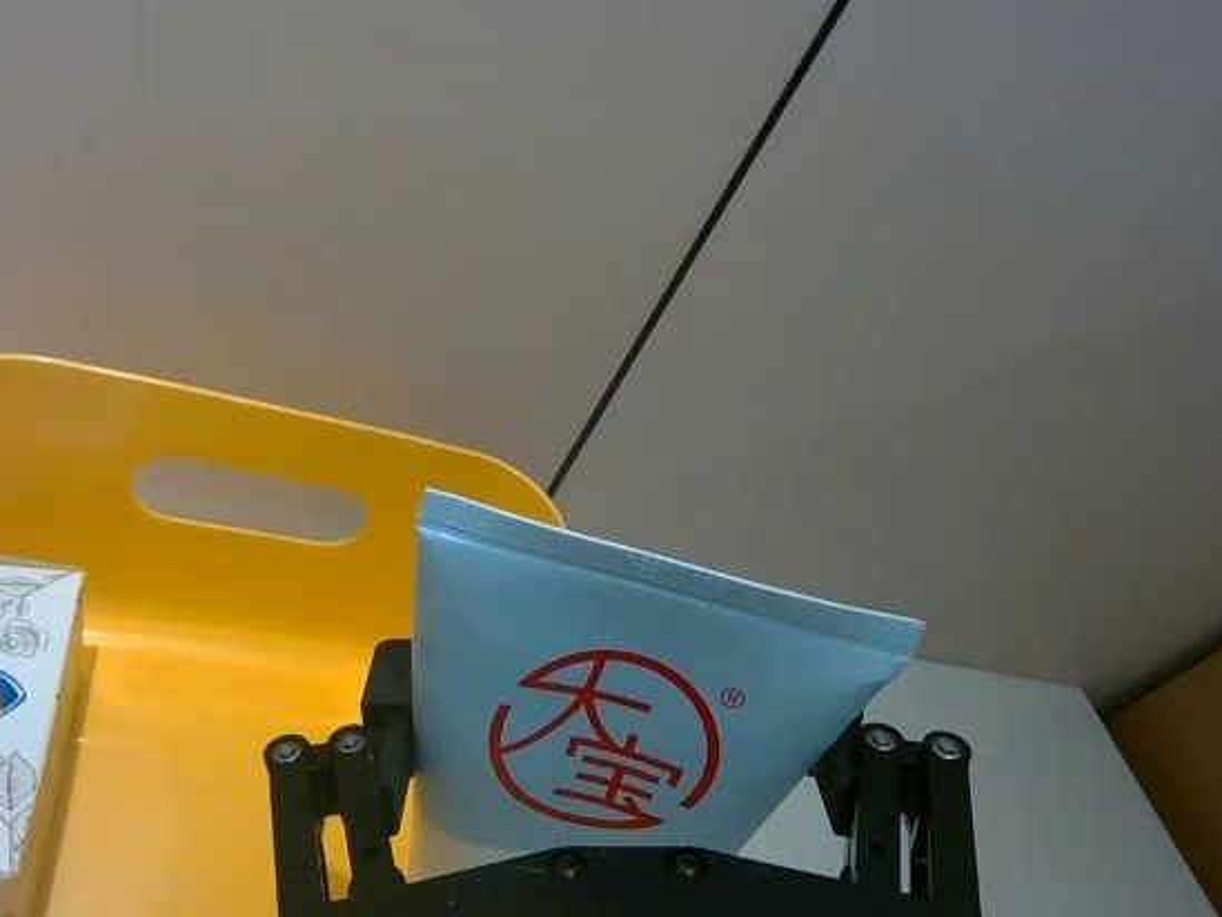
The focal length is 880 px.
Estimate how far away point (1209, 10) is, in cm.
26.9
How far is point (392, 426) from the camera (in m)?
0.36
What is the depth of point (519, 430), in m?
0.37
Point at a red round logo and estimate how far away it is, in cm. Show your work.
Location: (622, 706)
Endpoints: (488, 740), (717, 740)
Span in pixels = 717 - 488 = 229 px
Real span ~ 3.8 cm
Distance = focal length * real span / span in pixels = 880 * 3.8 / 229 = 14.6 cm
